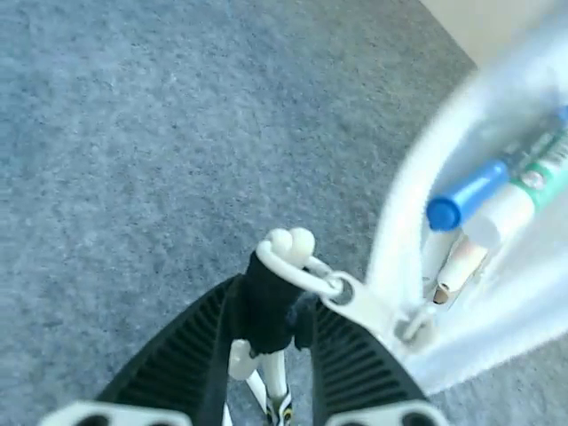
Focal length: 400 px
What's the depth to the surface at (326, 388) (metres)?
Close to 0.086 meters.
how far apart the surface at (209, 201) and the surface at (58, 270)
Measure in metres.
Just about 0.080 meters.
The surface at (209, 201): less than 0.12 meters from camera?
no
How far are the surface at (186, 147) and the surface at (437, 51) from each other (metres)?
Looks like 0.349 meters.
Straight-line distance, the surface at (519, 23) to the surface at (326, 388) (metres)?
Best guess: 0.490 meters.
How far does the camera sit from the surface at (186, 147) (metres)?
Around 0.235 meters.
